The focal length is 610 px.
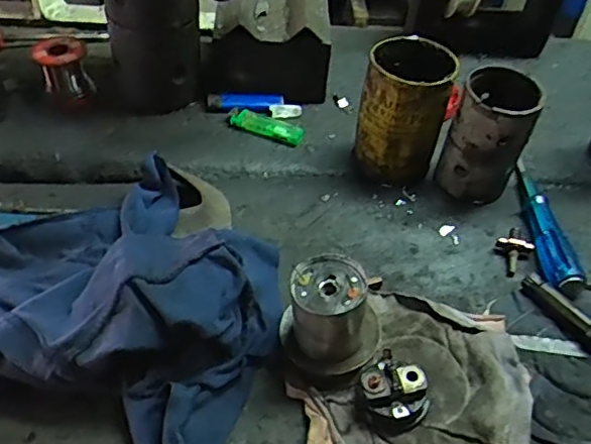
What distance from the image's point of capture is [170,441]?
389 mm

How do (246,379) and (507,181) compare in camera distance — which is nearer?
(246,379)

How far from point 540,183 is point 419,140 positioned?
14.8 centimetres

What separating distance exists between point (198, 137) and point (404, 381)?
33.7 cm

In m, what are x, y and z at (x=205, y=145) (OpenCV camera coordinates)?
(-0.091, -0.076, 0.615)

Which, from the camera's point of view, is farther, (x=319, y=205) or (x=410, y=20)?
(x=410, y=20)

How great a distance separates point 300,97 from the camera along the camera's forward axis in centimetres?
67.3

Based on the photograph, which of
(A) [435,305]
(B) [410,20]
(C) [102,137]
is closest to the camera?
(A) [435,305]

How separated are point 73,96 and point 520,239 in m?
0.474

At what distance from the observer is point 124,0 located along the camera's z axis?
56.7 centimetres

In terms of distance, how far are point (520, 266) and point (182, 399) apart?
0.997 feet

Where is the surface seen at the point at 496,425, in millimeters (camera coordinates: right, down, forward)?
(134, 135, 408)

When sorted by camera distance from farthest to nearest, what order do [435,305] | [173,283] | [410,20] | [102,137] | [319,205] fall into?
1. [410,20]
2. [102,137]
3. [319,205]
4. [435,305]
5. [173,283]

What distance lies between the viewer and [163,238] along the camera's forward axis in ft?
1.563

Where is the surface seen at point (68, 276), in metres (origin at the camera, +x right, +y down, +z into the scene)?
(-0.171, 0.041, 0.460)

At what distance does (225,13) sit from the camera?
2.097ft

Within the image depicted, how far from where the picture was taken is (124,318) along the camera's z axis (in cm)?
38.5

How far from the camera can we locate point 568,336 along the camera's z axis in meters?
0.470

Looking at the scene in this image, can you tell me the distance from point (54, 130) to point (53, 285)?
0.764 feet

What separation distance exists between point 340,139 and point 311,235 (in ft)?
0.453

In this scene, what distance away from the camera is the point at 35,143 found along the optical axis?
2.006ft

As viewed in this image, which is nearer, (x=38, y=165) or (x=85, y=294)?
(x=85, y=294)

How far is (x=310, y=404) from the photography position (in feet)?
1.395
